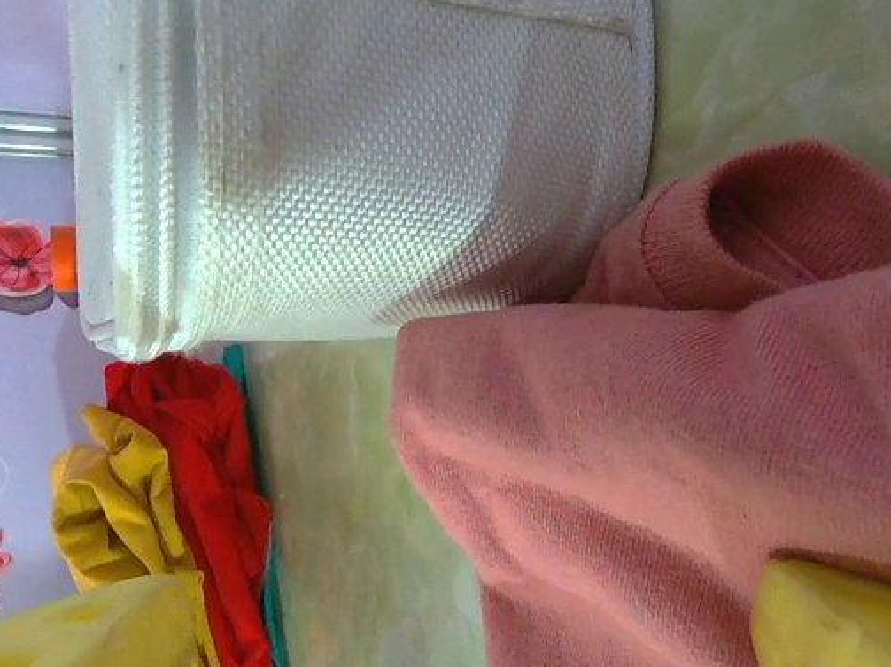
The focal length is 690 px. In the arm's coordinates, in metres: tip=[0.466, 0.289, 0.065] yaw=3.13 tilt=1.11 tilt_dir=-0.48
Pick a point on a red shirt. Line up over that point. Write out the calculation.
Red shirt: at (216, 492)
Where the gripper would land: (626, 563)
Error right in the image ≈ -0.326 m
Error up in the image ≈ -0.057 m, after correcting for the viewing angle (in raw pixels, the point is above the landing spot)
Image right, in the arm's axes = (cos(yaw), sin(yaw)) = (cos(3.13), sin(3.13)) = (-1.000, 0.012)
Image up, in the arm's axes = (-sin(yaw), cos(yaw)) = (-0.012, -1.000)
Move = error right · image right + error up · image up = -0.326 · (-1.000, 0.012) + (-0.057) · (-0.012, -1.000) = (0.327, 0.053) m
New position = tip + move = (0.466, 0.289) + (0.327, 0.053) = (0.793, 0.342) m
Length of the move = √(0.327² + 0.053²) = 0.331 m
Lined up before the move (within 0.02 m)? 0.331 ≥ 0.02, so no
